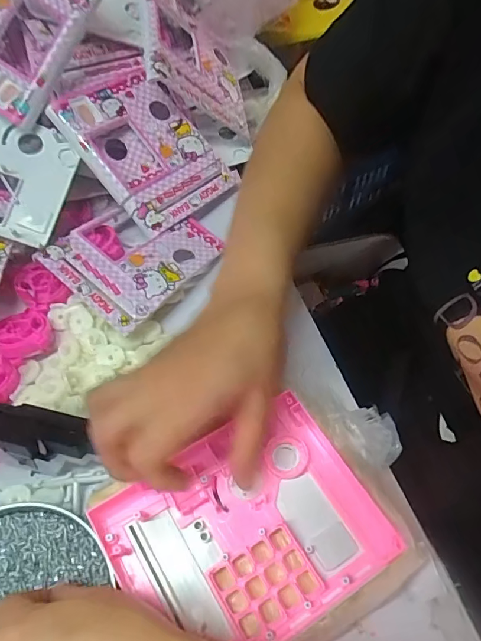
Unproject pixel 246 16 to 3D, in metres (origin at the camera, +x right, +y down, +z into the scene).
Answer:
(0.009, -0.341, 0.543)

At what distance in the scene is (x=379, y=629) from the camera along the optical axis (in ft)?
0.853

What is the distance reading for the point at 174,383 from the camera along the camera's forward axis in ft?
0.793

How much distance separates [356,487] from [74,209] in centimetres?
37.7

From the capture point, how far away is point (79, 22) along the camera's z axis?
41.9 cm

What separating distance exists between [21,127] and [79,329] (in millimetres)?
193

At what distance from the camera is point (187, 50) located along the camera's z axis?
1.721 ft

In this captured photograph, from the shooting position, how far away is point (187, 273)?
40.7 centimetres

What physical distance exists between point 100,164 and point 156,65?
4.15 inches

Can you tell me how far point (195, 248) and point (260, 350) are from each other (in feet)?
0.681

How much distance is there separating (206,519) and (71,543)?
96mm

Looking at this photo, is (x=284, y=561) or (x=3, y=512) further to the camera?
(x=3, y=512)

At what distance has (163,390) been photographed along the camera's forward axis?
24.2 centimetres

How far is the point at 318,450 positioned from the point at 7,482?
23.9 centimetres

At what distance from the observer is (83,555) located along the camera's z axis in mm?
280

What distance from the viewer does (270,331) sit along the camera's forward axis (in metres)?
0.251

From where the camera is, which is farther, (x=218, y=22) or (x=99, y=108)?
(x=218, y=22)

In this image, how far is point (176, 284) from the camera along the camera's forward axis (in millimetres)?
394

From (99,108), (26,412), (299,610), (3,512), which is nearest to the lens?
(299,610)

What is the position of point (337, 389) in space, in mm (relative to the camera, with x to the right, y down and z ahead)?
(82, 60, 351)

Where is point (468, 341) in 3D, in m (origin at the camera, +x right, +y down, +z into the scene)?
(0.131, 0.014, 0.240)

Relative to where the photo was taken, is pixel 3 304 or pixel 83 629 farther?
pixel 3 304

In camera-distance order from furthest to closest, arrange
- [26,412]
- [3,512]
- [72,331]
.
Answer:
1. [72,331]
2. [26,412]
3. [3,512]
